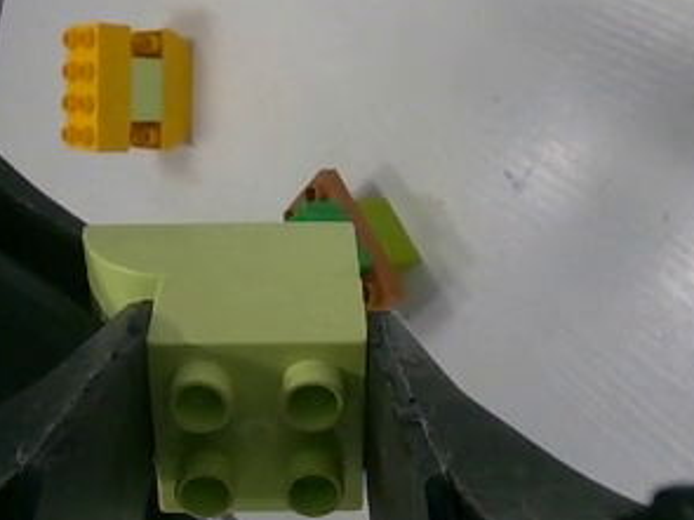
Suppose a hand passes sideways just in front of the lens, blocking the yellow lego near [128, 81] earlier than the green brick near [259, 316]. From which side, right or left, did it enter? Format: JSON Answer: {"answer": "left"}
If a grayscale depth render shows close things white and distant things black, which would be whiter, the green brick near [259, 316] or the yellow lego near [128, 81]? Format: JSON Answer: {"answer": "the green brick"}
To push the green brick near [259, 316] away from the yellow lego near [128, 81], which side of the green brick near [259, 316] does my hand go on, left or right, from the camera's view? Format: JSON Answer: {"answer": "left"}
